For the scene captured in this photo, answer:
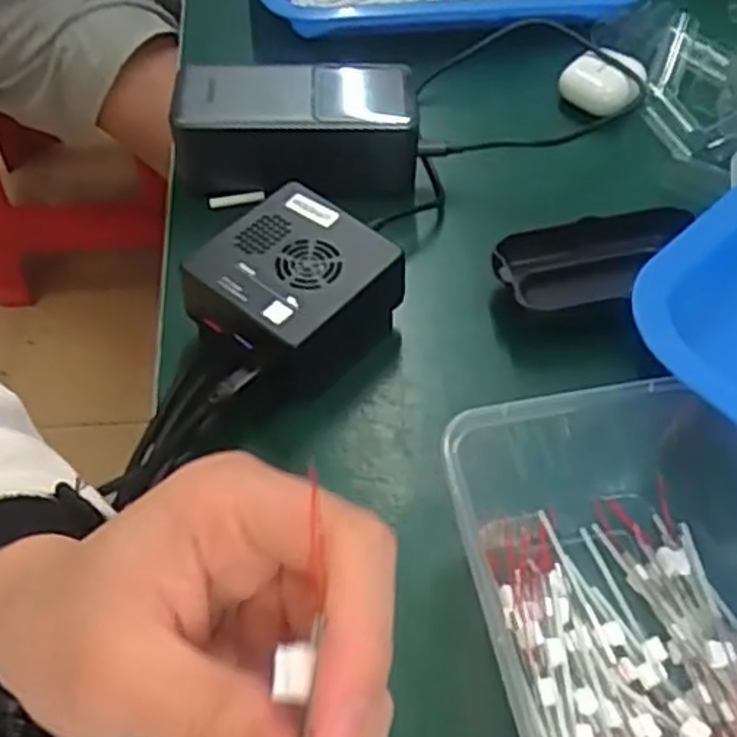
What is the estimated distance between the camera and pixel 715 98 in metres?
0.53

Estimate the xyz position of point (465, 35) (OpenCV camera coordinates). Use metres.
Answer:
(0.064, -0.218, 0.543)

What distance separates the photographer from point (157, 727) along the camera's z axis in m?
0.16

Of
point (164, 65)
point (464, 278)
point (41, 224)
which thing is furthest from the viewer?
point (41, 224)

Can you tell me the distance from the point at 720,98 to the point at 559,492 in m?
0.31

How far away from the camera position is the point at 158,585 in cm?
18.0

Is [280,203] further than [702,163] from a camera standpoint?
No

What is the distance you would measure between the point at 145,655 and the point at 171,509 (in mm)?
31

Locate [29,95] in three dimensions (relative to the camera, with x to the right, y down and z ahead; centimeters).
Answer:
(-38.2, -30.8, 94.2)

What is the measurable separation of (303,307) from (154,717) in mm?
217

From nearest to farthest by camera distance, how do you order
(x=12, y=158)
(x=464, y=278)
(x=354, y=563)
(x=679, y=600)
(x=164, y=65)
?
(x=354, y=563)
(x=679, y=600)
(x=464, y=278)
(x=164, y=65)
(x=12, y=158)

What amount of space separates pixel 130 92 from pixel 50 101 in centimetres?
9.8

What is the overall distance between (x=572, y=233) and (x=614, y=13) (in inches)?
8.48

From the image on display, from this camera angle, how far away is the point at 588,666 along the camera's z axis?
1.015ft

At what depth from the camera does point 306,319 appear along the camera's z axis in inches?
13.91

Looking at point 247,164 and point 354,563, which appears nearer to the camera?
point 354,563

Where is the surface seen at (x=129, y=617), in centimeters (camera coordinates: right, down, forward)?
(-5.0, 5.2, 17.5)

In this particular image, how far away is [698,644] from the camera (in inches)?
12.40

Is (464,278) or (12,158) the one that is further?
(12,158)

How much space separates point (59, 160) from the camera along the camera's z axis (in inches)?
58.83

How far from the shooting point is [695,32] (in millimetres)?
536

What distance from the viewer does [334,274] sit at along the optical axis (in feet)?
1.21

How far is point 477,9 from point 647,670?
1.355 feet
